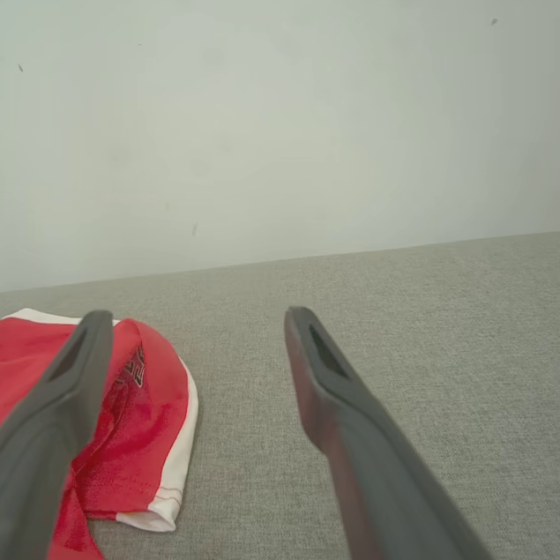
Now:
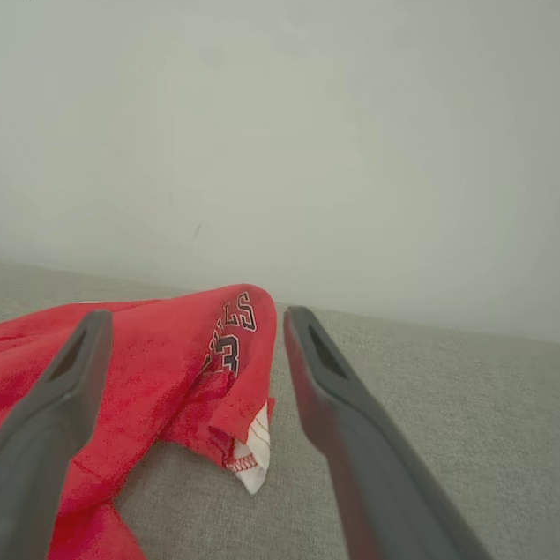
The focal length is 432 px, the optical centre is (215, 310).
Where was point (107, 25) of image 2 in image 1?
[88, 80]
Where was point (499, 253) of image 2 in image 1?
[442, 185]
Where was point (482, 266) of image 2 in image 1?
[432, 199]
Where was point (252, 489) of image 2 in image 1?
hidden
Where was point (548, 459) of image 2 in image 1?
[503, 293]
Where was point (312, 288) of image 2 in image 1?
[300, 254]
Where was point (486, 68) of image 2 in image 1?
[389, 44]
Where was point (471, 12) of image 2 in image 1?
[366, 7]
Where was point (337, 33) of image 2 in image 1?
[270, 46]
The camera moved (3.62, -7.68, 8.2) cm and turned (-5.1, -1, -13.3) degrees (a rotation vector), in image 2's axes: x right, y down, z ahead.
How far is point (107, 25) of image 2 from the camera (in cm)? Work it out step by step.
Match in image 1: (88, 80)
Lens distortion: small
With the camera's turn undone = (88, 80) rotated by (5.1, 1, 13.3) degrees = (153, 5)
Shift in x = 153 − 107 = 46 px
Pixels from centre = 153 − 215 = -62 px
Depth = (focal length × move right − pixels from centre × move ahead) / shift = (432 × 3.62 − (-62) × 8.2) / 46 = (1563.84 − (-508.4)) / 46 = 2072.24 / 46 = 45.0 cm
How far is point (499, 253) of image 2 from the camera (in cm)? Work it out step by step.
Match in image 1: (442, 185)
Lens distortion: small
With the camera's turn undone = (442, 185) rotated by (5.1, 1, 13.3) degrees = (486, 200)
Shift in y = 200 − 253 = -53 px
Pixels from centre = 200 − 310 = -110 px
Depth = (focal length × move down − pixels from centre × move ahead) / shift = (432 × (-7.68) − (-110) × 8.2) / (-53) = (-3317.76 − (-902)) / (-53) = -2415.76 / (-53) = 45.6 cm
